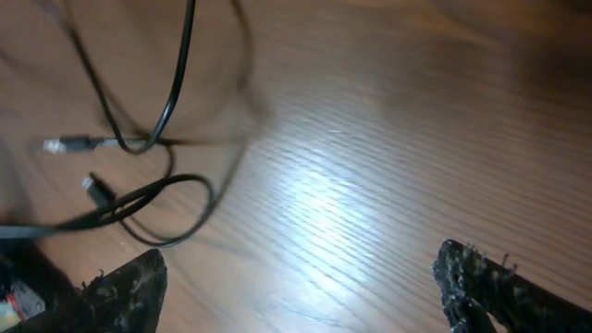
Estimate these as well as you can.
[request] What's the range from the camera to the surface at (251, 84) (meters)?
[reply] 0.190m
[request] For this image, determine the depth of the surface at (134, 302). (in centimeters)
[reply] 7.6cm
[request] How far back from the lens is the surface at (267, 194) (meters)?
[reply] 0.208m
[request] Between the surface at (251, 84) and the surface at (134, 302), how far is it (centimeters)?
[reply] 14.4cm
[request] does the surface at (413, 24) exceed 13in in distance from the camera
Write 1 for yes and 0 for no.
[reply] 0
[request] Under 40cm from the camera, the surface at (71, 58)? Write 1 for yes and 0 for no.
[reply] 1
